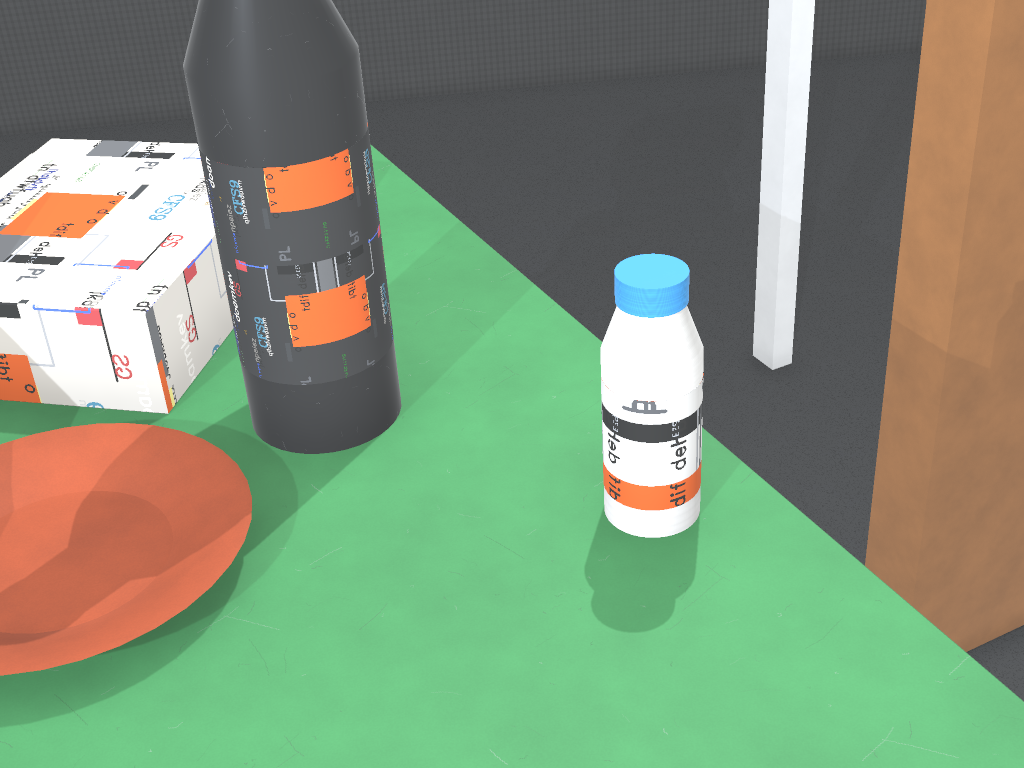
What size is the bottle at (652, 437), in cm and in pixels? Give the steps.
Real size ≈ 12.5 cm
Edges: (652, 254), (652, 537)
Size in pixels = 537 - 254 = 283 px
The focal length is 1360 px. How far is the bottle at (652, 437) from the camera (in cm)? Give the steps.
Distance from the camera = focal length · real size / size in pixels = 1360 · 12.5 / 283 = 60.1 cm
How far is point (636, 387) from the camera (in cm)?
55.0
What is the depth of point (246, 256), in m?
0.605
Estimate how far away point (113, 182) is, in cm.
79.8
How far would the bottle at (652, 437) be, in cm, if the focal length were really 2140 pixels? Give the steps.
Distance from the camera = focal length · real size / size in pixels = 2140 · 12.5 / 283 = 94.5 cm
